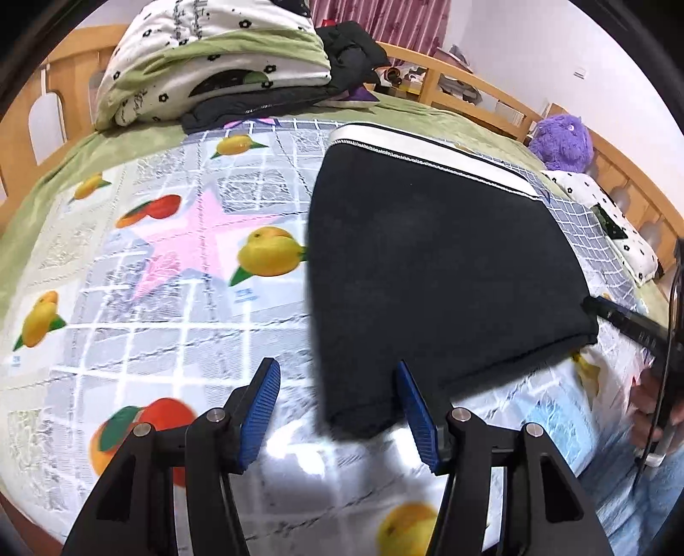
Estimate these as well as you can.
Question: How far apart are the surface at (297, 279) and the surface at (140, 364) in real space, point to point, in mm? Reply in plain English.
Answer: Close to 129 mm.

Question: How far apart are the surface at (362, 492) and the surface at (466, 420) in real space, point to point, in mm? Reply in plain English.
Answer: Close to 83 mm.

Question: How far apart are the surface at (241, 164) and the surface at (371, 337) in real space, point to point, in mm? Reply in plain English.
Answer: Close to 294 mm.

